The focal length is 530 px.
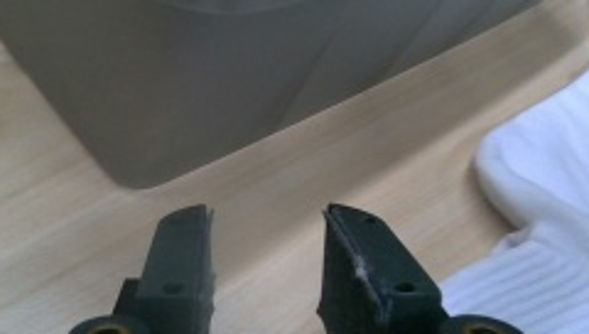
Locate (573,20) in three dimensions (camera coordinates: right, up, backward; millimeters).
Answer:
(155, 81, -335)

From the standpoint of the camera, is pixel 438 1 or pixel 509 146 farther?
pixel 509 146

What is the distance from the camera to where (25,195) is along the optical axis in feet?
0.449

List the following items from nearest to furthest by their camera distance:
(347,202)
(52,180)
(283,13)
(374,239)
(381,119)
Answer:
(374,239) < (283,13) < (52,180) < (347,202) < (381,119)

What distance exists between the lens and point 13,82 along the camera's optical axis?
15.7 cm

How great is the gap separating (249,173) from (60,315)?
75mm

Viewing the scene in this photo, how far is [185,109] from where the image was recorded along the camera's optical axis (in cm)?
12.8

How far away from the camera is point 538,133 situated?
0.817 feet

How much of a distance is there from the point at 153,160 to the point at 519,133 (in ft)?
0.536

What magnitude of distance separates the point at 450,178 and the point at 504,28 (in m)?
0.125

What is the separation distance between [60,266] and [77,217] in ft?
0.051

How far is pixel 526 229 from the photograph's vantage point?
204 millimetres

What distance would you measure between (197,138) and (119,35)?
0.043m

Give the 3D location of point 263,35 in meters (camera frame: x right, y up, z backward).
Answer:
(-0.007, 0.029, -0.123)

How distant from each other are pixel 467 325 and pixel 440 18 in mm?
161

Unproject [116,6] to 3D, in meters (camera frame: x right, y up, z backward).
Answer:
(-0.035, 0.032, -0.105)

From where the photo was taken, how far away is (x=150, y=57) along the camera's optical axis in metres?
0.110

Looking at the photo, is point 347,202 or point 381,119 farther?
point 381,119

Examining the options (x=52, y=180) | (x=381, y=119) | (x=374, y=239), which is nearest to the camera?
(x=374, y=239)

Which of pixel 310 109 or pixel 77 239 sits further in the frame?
pixel 310 109

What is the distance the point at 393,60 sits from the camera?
213 mm

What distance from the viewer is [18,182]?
138mm

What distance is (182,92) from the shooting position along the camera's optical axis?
121mm
